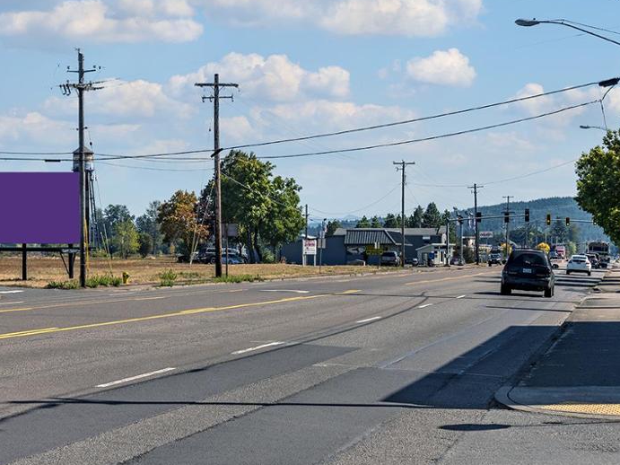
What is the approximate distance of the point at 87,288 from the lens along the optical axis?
1814 inches

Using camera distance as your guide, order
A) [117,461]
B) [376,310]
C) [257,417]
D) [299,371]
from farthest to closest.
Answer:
[376,310], [299,371], [257,417], [117,461]

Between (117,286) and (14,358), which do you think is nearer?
(14,358)

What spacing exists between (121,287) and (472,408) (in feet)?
124

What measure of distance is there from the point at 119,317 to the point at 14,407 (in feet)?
41.8

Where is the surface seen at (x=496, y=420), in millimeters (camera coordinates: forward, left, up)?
(10558, -1903, -1917)

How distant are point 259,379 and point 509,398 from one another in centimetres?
335

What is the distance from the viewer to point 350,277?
63.5 meters

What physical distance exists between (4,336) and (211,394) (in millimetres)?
7810

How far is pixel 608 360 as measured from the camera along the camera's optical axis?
1545cm

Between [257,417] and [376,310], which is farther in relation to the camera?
[376,310]

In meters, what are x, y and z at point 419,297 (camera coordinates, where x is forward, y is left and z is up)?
(35.53, -3.76, -2.23)

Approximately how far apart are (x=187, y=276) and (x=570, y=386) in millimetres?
46991

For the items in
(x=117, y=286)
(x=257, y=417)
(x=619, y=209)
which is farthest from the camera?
(x=619, y=209)

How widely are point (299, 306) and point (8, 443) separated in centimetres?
2012

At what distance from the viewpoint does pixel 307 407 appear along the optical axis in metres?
11.3

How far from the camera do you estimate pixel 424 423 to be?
10352mm

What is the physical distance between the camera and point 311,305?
29.6 meters

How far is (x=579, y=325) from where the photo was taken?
23.9 metres

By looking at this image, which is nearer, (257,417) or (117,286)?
(257,417)

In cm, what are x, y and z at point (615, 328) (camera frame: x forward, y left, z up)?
(2245, -665, -208)

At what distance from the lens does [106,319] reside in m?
23.1

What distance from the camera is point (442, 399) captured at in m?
12.0
